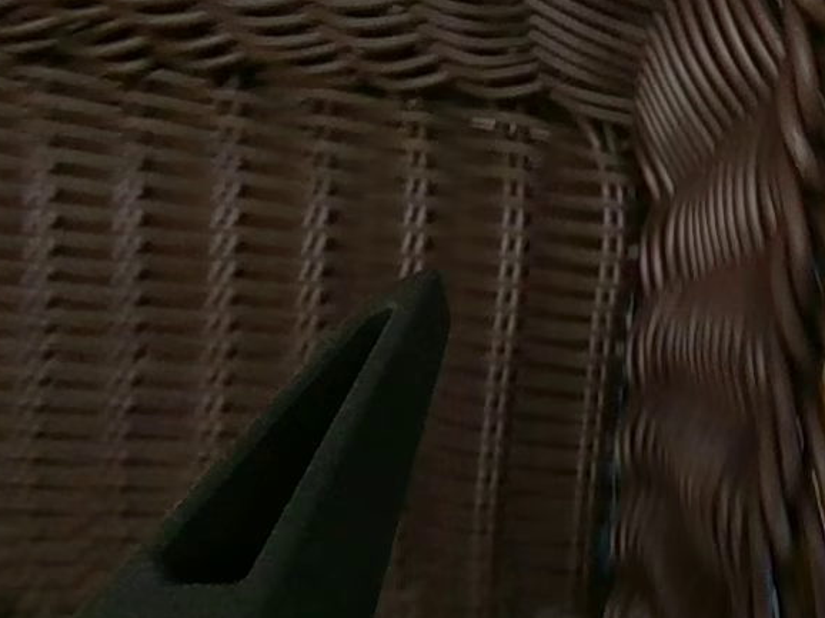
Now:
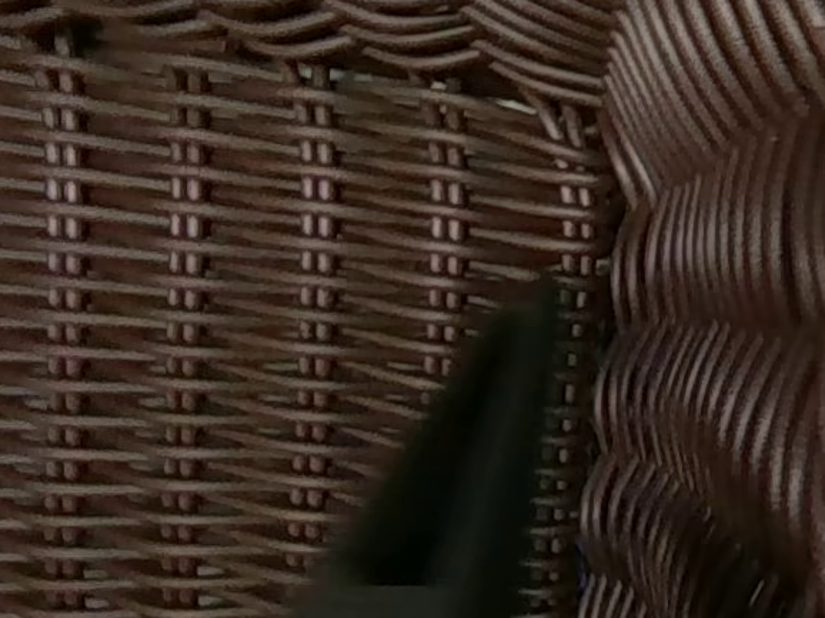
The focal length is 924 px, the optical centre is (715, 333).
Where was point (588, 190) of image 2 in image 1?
[622, 187]
